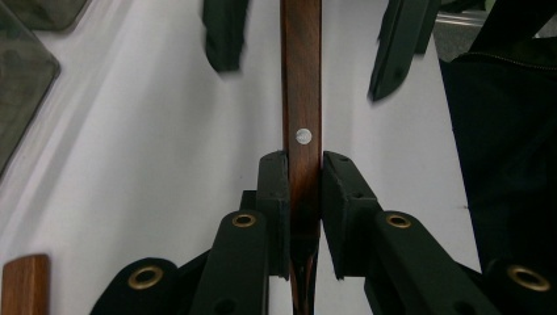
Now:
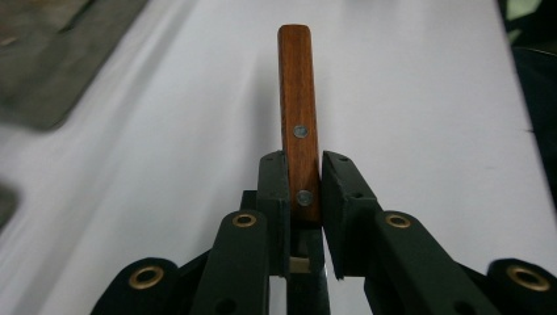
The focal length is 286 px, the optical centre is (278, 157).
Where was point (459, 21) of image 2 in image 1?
hidden
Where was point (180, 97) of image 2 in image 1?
[81, 229]
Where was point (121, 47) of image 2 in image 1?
[15, 173]
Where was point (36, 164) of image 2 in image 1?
out of view
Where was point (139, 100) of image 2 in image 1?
[36, 241]
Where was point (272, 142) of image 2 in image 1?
hidden
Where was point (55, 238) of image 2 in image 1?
out of view
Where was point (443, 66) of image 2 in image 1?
[376, 134]
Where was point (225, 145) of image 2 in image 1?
hidden
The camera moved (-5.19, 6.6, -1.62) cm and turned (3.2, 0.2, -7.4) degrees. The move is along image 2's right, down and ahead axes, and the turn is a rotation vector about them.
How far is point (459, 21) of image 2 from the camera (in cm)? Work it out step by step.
In image 1: hidden, so can't triangulate
Depth by eye ≈ 21.9 cm
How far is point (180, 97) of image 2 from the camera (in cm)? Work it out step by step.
In image 1: (81, 229)
Lens distortion: small
Without the rotation = (81, 229) rotated by (-3.2, -0.2, 7.4) degrees = (68, 220)
Parallax in y = 220 - 97 = 123 px
Pixels from centre = 220 - 157 = 63 px
Depth = (focal length * move down - pixels from centre * move ahead) / parallax = (286 * 6.6 - 63 * (-1.62)) / 123 = (1887.6 - (-102.06)) / 123 = 1989.66 / 123 = 16.2 cm
